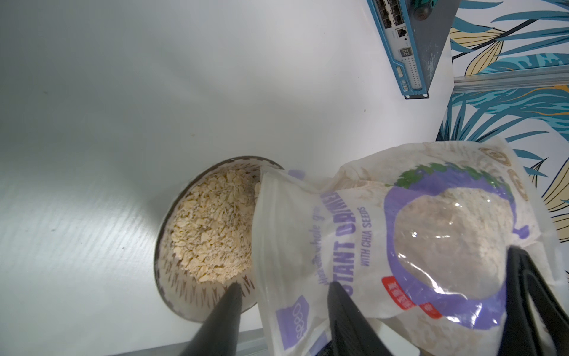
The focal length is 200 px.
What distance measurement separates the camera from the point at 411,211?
4.45 inches

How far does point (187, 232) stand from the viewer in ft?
0.462

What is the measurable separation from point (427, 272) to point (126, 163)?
0.194 m

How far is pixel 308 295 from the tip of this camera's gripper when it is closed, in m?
0.022

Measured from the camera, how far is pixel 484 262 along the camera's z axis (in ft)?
0.337

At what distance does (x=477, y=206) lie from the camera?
11.3 centimetres

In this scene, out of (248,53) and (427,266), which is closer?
(427,266)

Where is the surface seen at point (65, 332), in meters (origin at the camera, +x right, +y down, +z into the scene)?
(-0.146, 0.097, 0.133)

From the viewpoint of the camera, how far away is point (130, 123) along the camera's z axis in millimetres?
133

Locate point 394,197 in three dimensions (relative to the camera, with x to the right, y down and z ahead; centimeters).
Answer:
(6.5, 1.1, 11.8)

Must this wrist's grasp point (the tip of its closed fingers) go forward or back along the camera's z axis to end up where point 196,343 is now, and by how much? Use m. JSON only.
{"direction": "back", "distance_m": 0.034}

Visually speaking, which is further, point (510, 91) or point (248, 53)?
point (510, 91)

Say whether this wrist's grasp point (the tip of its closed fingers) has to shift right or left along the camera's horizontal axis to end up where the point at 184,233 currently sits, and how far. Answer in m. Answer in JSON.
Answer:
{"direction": "left", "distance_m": 0.070}

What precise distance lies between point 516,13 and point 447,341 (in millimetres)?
727

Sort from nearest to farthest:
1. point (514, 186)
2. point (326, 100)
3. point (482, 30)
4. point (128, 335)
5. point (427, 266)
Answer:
1. point (427, 266)
2. point (514, 186)
3. point (128, 335)
4. point (326, 100)
5. point (482, 30)

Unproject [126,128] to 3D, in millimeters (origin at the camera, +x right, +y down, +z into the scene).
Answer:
(-104, -30, 132)

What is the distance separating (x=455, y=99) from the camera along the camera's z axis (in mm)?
683

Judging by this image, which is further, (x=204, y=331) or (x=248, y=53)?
(x=248, y=53)

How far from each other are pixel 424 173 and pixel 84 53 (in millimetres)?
215

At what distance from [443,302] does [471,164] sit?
90mm

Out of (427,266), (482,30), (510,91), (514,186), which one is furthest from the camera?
(510,91)

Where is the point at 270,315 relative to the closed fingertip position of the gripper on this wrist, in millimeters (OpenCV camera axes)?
(-7, 20, 14)

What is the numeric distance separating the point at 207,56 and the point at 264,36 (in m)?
0.060

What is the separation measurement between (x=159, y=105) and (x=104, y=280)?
12.2 centimetres

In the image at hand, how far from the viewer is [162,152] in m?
0.149

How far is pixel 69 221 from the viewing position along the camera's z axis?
0.123m

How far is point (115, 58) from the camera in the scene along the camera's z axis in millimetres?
122
